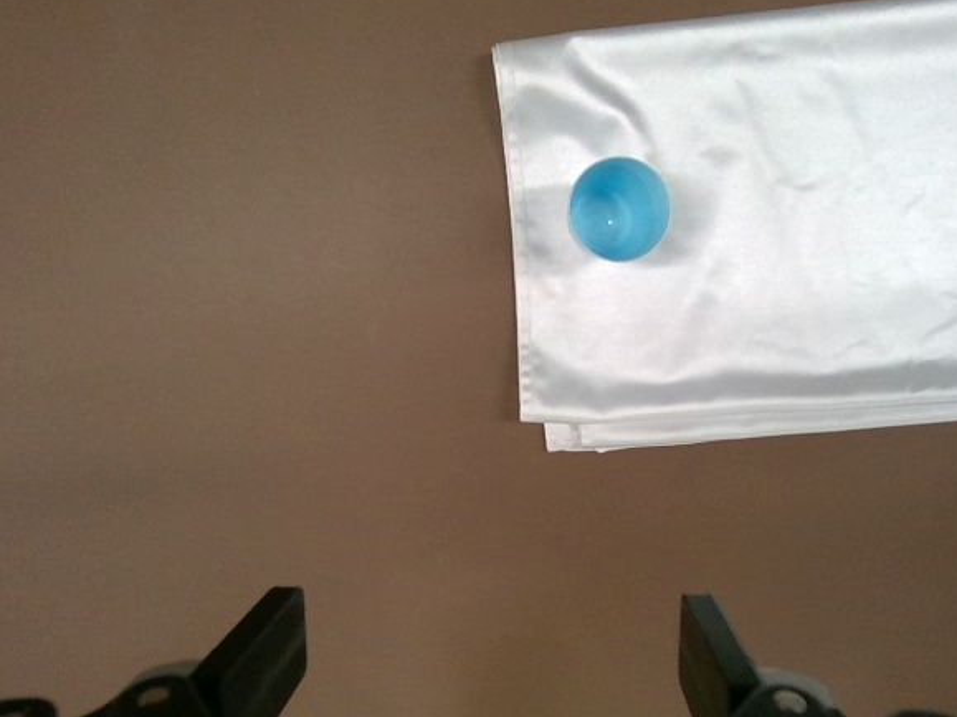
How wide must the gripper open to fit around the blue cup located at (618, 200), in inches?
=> About 3 inches across.
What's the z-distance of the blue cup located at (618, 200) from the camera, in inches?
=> Approximately 18 inches.
